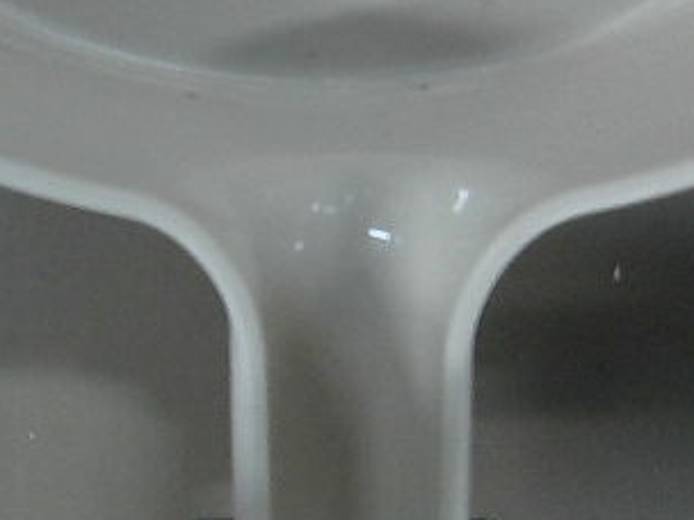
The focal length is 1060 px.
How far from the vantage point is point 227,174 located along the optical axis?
0.481 ft

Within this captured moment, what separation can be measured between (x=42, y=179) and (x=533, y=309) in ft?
0.354

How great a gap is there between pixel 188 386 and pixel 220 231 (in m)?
0.074

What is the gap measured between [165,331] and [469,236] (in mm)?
80

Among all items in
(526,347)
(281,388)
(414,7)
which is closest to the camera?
(281,388)

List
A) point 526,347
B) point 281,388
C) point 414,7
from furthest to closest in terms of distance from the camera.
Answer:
point 526,347 > point 414,7 > point 281,388

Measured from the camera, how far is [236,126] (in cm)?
16.5

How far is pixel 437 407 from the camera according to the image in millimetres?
144

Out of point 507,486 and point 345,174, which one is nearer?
point 345,174

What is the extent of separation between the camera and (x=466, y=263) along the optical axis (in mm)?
140

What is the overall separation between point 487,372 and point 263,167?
0.078 metres

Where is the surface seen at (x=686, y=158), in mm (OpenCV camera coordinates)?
(41, -12, 133)

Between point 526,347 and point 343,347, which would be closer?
point 343,347

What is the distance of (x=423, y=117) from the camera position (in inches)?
6.62

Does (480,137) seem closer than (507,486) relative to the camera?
Yes

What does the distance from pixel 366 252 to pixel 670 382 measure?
0.089 meters

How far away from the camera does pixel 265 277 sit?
0.145 m

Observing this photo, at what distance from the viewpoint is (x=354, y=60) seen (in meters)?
0.183

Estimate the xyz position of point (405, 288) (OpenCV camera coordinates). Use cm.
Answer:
(0.8, 0.4, 14.8)

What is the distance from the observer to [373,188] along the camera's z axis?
0.489ft

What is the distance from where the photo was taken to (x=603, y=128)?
0.494ft

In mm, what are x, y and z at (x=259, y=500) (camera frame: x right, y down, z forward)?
(-11, 31, 134)

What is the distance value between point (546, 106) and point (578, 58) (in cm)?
1.9
